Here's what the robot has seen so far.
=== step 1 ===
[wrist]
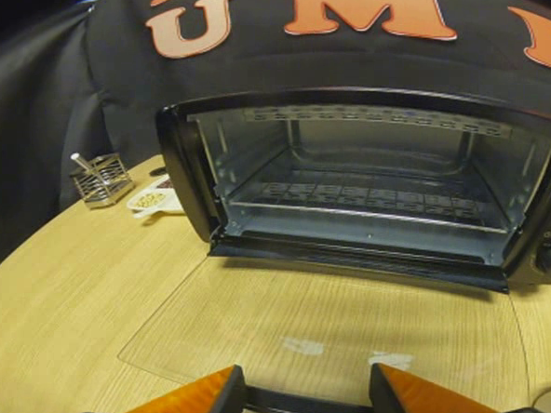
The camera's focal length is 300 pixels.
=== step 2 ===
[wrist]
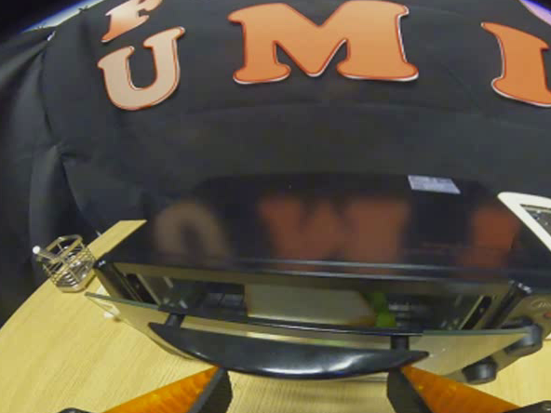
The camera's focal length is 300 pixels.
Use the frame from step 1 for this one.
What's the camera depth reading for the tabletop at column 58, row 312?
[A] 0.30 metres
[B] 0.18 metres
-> A
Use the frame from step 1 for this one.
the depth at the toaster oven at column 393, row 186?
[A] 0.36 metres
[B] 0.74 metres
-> A
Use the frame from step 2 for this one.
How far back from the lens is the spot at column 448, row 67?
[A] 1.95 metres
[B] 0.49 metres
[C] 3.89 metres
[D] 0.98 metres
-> B
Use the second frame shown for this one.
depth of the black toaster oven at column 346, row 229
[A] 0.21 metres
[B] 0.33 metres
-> A
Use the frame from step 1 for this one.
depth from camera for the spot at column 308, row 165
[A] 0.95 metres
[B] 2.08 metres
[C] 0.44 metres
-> C
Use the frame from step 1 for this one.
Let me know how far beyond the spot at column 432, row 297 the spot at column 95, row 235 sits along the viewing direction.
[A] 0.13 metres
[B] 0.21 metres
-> B
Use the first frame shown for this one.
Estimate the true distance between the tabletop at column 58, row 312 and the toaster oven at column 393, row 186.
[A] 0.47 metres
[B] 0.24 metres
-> A
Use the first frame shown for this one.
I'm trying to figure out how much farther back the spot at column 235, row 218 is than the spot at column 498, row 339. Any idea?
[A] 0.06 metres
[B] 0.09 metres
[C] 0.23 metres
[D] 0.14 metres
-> D
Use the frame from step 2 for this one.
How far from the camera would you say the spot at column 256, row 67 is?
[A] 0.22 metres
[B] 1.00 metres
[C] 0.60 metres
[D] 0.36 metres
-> C
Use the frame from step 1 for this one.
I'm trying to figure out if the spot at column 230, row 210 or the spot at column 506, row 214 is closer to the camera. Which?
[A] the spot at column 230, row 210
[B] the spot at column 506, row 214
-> B
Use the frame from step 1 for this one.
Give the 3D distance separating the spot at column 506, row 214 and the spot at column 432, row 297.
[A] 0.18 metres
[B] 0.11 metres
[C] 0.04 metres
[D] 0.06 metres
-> B
